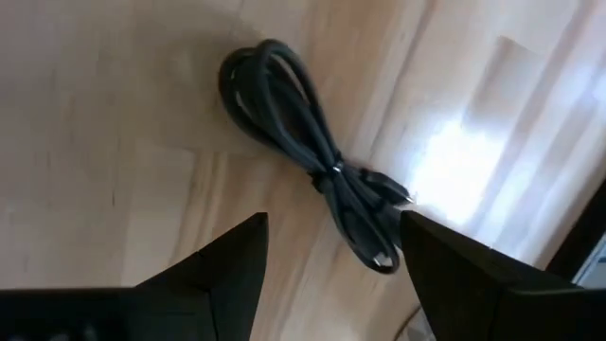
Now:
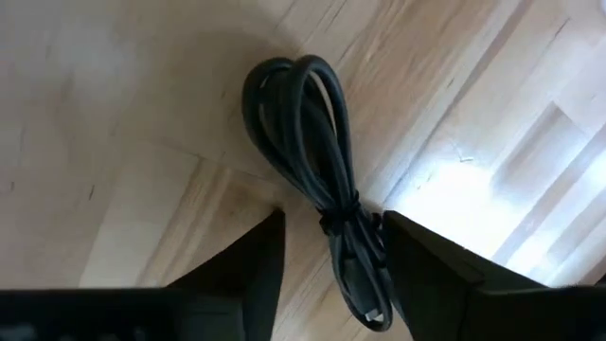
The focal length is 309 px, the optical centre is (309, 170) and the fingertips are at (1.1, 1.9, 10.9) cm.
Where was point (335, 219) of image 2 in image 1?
[325, 179]
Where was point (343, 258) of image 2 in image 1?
[341, 212]
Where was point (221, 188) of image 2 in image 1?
[222, 172]
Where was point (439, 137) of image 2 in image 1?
[403, 91]
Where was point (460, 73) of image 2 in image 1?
[408, 29]
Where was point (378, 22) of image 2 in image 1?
[319, 4]
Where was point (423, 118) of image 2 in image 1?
[384, 77]
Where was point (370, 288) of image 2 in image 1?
[372, 234]
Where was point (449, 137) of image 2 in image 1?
[412, 89]
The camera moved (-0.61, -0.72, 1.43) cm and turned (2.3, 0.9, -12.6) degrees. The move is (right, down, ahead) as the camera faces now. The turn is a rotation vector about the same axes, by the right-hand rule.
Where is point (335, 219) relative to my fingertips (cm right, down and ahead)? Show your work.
In image 1: (325, 179)
Lens distortion: small
Without the rotation = (325, 179) rotated by (-2.3, -0.9, 12.6) degrees = (316, 194)
Disparity in y = 194 - 219 = -25 px
Pixels from centre = 194 - 170 = 24 px
Depth = (focal length * move down - pixels from centre * move ahead) / disparity = (309 * (-0.72) - 24 * 1.43) / (-25) = (-222.48 - 34.32) / (-25) = -256.8 / (-25) = 10.3 cm
Right of the camera = (x - centre x) * depth / focal length = (335 - 309) * 10.3 / 309 = 0.9 cm
Down from the camera = (y - centre y) * depth / focal length = (219 - 170) * 10.3 / 309 = 1.6 cm
Offset = (right, down, depth) - fingertips = (0.9, 1.6, 10.3) - (1.1, 1.9, 10.9) = (-0.2, -0.3, -0.6) cm
Would closing now pinch that exact spot? yes
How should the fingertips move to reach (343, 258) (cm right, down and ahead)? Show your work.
In image 1: (341, 212)
Lens distortion: small
Without the rotation = (341, 212) rotated by (-2.3, -0.9, 12.6) degrees = (325, 230)
Disparity in y = 230 - 258 = -28 px
Pixels from centre = 230 - 170 = 60 px
Depth = (focal length * move down - pixels from centre * move ahead) / disparity = (309 * (-0.72) - 60 * 1.43) / (-28) = (-222.48 - 85.8) / (-28) = -308.28 / (-28) = 11.0 cm
Right of the camera = (x - centre x) * depth / focal length = (343 - 309) * 11.0 / 309 = 1.2 cm
Down from the camera = (y - centre y) * depth / focal length = (258 - 170) * 11.0 / 309 = 3.1 cm
Offset = (right, down, depth) - fingertips = (1.2, 3.1, 11.0) - (1.1, 1.9, 10.9) = (0.1, 1.2, 0.1) cm
Would closing now pinch that exact spot? maybe
